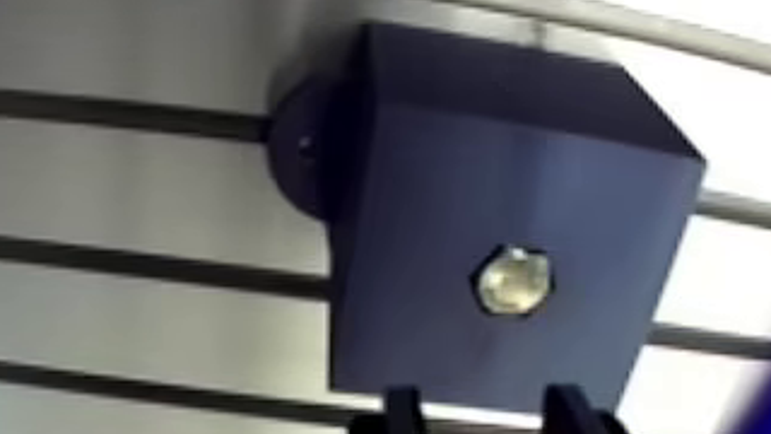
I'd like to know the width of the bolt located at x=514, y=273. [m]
0.017 metres
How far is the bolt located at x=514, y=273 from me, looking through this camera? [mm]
203 millimetres
